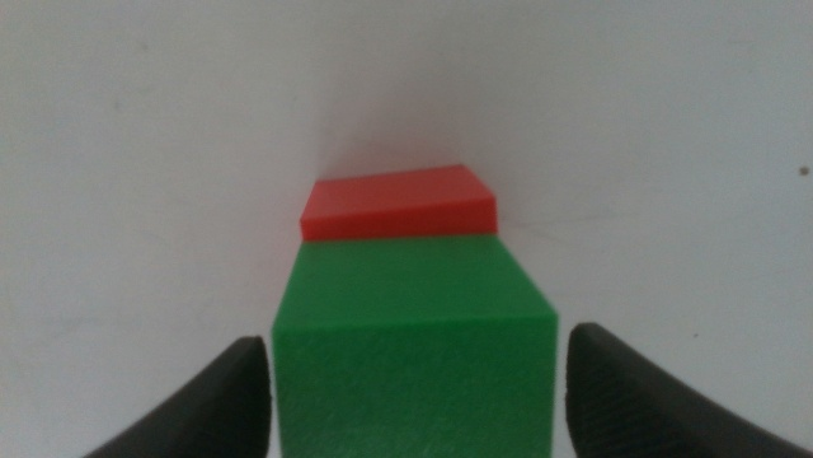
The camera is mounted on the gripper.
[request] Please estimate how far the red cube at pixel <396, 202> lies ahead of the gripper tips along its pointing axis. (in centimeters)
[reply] ~5 cm
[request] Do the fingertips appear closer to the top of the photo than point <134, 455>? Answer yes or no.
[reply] Yes
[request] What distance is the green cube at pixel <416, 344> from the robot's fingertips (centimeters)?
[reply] ~3 cm
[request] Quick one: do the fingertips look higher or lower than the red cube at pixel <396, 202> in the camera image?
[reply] Lower
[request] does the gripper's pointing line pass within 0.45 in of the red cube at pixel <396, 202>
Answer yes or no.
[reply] No
